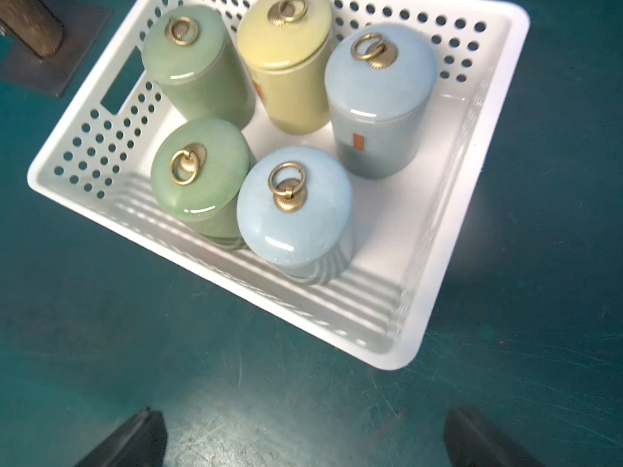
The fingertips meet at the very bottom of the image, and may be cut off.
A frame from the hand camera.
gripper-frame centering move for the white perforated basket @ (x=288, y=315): Left by 0.3 in / down by 1.0 in.
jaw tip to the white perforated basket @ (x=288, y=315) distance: 3.8 in.
